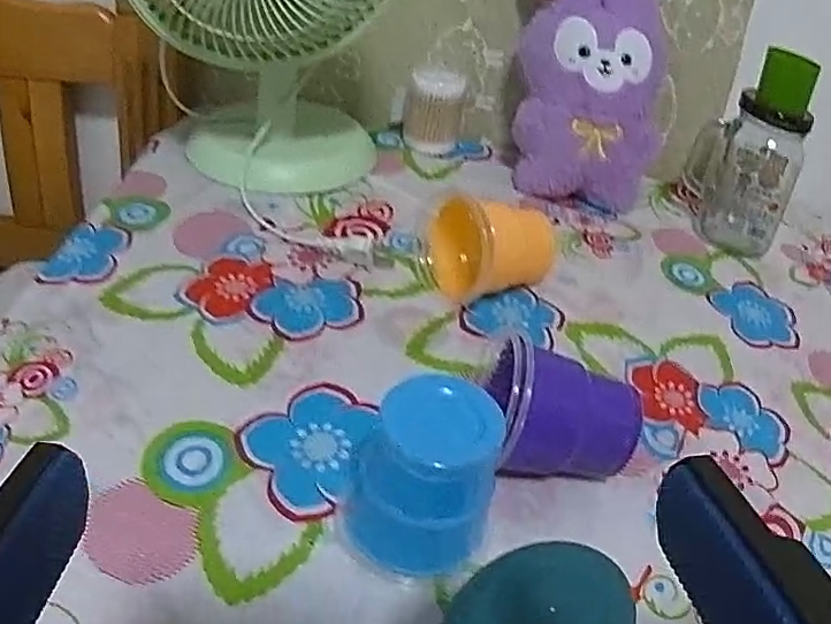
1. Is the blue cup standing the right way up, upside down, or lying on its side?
The blue cup is standing upside down, with its base facing up.
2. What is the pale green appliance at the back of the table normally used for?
It is a fan, used to blow air around and keep people cool.
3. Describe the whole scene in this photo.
A table is covered with a white cloth printed with bright flowers, and orange, purple and blue cups sit on it. Behind them are a pale green fan, a small container of cotton swabs, a purple plush toy and a clear jar with a handle. Two dark gripper fingers show at the lower edges, and part of a wooden chair is at the left.
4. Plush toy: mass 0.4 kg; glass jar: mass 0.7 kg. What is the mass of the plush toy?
0.4 kg
5. hey which is further back, the purple cup at pixel (563, 409) or the purple plush toy at pixel (592, 86)
Answer in JSON.
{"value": "purple plush toy"}
6. How wide should I open the fingers to get around the orange cup at pixel (490, 244) in centimeters? Answer in JSON.
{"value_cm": 6.5}
